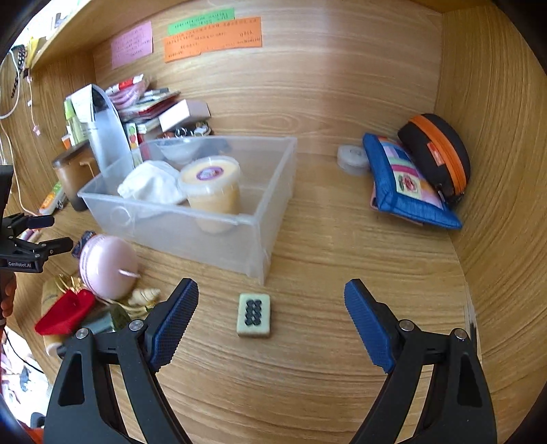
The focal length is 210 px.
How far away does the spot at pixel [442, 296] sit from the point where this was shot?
16.0cm.

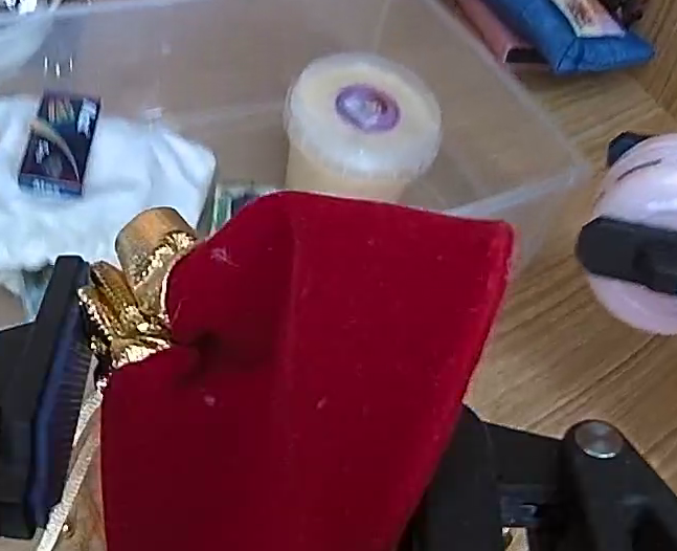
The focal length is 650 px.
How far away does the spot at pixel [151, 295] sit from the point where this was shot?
11.5cm.

